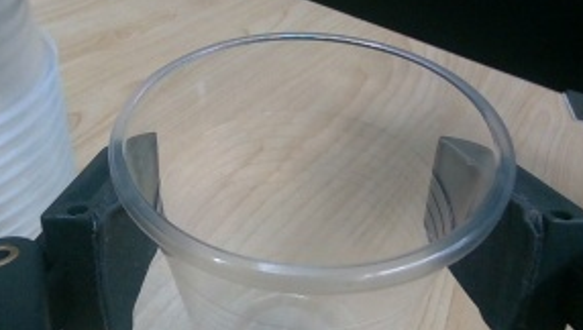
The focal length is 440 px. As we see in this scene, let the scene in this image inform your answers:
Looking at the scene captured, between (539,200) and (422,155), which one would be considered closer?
(539,200)

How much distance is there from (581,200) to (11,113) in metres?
0.285

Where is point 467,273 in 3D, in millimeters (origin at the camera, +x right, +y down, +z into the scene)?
(36, 22, 94)

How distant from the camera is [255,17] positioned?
0.384 metres

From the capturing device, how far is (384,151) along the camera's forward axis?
0.438ft

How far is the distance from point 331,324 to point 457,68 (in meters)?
0.343

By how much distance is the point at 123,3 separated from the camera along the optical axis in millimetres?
364

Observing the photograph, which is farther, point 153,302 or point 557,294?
point 153,302

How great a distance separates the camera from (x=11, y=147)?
0.098m

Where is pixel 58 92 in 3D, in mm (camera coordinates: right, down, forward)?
(-63, -19, 113)

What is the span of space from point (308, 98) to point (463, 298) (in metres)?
0.118

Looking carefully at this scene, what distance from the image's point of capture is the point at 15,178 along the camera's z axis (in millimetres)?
102

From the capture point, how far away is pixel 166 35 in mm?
332

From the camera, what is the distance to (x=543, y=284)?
3.03 inches

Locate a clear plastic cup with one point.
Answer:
[312,214]

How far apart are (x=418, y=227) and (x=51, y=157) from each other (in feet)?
0.329

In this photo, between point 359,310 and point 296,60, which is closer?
point 359,310

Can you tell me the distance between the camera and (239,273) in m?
0.063
